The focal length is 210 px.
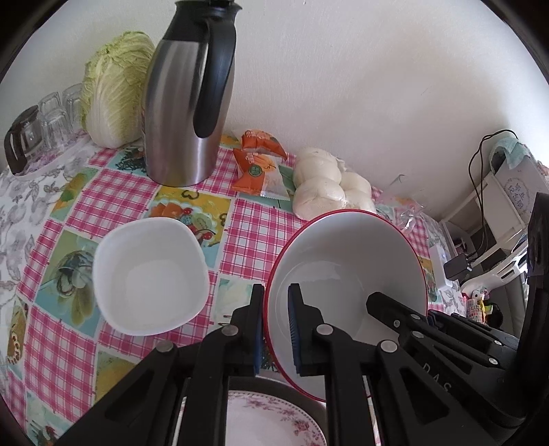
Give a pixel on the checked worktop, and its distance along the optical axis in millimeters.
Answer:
(130, 191), 256 millimeters

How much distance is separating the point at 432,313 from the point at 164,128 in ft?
1.097

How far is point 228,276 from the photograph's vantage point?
0.247m

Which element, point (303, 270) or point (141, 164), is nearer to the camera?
point (303, 270)

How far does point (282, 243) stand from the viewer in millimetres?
297

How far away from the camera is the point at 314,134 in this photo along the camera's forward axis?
16.81 inches

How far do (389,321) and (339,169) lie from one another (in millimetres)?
286

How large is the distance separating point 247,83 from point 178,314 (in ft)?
1.351

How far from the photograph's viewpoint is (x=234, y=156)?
1.104ft

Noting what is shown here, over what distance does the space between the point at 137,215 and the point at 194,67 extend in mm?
200

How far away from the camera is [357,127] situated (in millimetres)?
401

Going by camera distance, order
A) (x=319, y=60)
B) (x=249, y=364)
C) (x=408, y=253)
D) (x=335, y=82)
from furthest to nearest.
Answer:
(x=335, y=82)
(x=319, y=60)
(x=408, y=253)
(x=249, y=364)

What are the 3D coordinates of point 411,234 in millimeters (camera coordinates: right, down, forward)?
(341, -3, 441)

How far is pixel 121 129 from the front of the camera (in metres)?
0.244

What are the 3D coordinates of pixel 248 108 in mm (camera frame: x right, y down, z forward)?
(-52, -268, 380)

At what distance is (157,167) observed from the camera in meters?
0.263

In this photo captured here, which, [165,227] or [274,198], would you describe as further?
[274,198]

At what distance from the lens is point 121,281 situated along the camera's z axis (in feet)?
0.613
